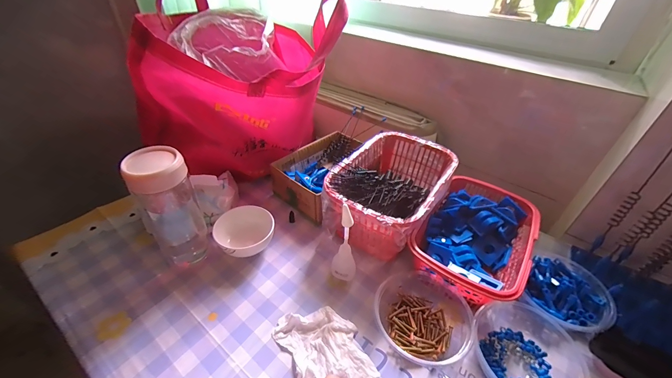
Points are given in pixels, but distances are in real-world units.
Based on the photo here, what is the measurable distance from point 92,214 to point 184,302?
0.877 feet

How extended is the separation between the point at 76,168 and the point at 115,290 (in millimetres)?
557

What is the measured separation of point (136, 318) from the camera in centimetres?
37.4

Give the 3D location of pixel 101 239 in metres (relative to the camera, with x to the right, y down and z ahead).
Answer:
(-0.381, 0.082, 0.468)

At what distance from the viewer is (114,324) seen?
36.6cm

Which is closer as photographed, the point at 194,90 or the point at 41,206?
the point at 194,90

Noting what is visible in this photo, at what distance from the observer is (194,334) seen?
0.359 metres

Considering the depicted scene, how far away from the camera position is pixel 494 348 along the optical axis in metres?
0.349

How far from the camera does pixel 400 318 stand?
0.371 m

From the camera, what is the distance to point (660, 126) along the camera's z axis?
0.360 meters

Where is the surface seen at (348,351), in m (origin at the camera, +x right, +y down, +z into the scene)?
(0.015, 0.194, 0.342)

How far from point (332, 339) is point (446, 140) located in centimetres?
53.6

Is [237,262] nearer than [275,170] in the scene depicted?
Yes

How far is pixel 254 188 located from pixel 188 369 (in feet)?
1.073

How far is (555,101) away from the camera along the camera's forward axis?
0.787m

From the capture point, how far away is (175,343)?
1.146 ft

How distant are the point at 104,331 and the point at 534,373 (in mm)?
520

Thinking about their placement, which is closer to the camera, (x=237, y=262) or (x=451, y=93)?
(x=237, y=262)

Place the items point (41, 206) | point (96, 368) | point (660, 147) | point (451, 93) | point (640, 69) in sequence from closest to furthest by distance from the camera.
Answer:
point (96, 368), point (660, 147), point (640, 69), point (451, 93), point (41, 206)

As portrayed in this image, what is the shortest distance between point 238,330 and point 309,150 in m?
0.345

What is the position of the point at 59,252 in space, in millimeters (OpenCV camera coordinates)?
(-427, 98, 444)

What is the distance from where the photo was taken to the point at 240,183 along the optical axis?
58.2 cm

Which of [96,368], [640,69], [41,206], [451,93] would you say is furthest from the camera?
[41,206]
